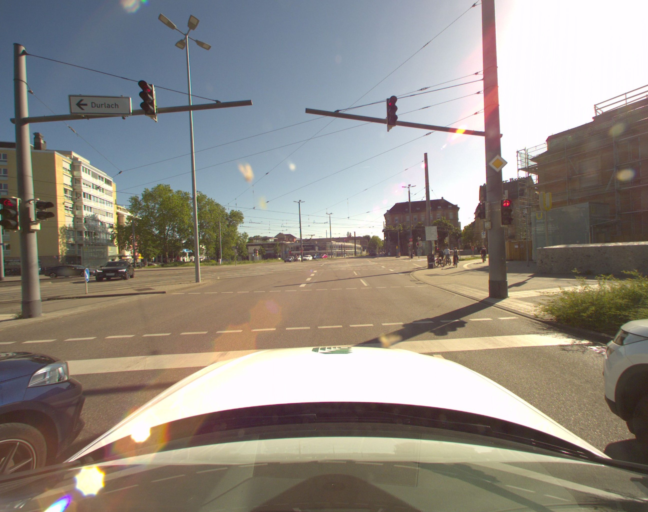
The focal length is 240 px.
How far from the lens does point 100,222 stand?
56.9m

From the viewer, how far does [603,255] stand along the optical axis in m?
10.8

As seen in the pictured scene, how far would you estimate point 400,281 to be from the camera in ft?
44.6

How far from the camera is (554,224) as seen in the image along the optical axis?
18.6m

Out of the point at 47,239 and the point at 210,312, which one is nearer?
the point at 210,312

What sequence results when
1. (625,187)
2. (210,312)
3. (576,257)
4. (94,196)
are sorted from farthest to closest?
(94,196) > (625,187) > (576,257) > (210,312)

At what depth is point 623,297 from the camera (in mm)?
4694

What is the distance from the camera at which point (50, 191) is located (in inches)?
1802

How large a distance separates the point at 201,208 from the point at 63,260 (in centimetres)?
2824

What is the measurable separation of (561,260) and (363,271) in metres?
12.1

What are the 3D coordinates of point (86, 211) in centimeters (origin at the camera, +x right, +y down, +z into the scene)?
(-5187, -910, 5197)

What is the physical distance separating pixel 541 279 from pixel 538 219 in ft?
40.6

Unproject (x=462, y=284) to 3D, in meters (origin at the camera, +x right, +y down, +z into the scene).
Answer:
(6.11, 1.36, 11.09)

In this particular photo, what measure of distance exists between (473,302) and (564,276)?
714 centimetres

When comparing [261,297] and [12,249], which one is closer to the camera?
[261,297]

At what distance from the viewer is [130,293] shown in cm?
1036

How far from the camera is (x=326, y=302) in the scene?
7933mm

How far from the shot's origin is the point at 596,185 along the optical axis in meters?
22.7

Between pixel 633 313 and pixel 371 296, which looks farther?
pixel 371 296

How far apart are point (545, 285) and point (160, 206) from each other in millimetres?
66843

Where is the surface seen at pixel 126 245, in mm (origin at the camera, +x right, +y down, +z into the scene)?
(-43201, -1965, 51916)

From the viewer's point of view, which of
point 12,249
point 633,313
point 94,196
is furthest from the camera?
point 94,196

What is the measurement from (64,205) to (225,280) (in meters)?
56.6
